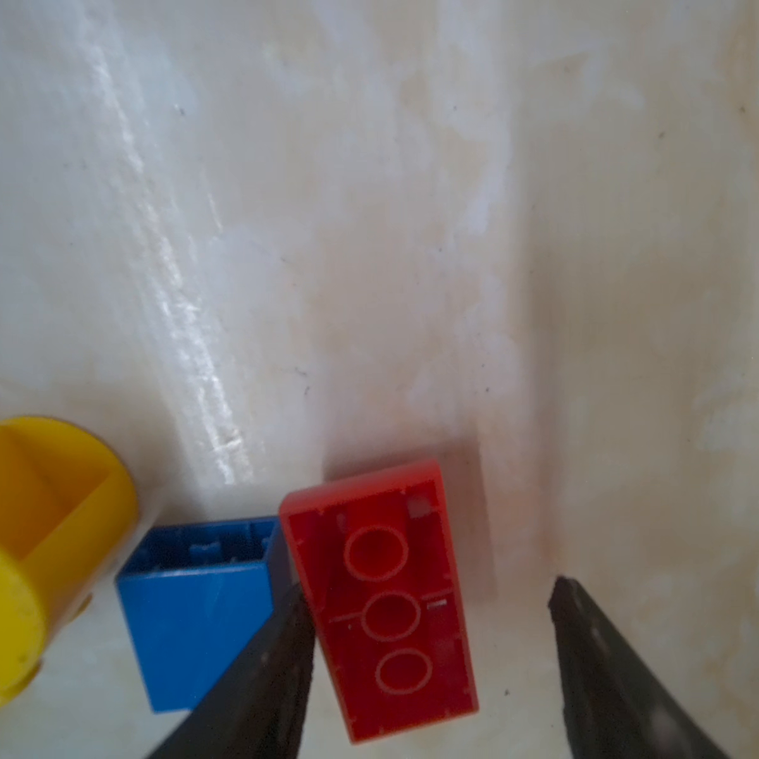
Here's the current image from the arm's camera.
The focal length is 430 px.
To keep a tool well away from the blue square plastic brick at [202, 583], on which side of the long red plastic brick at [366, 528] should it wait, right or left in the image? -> Right
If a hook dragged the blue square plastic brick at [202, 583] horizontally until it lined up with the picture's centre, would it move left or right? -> Right
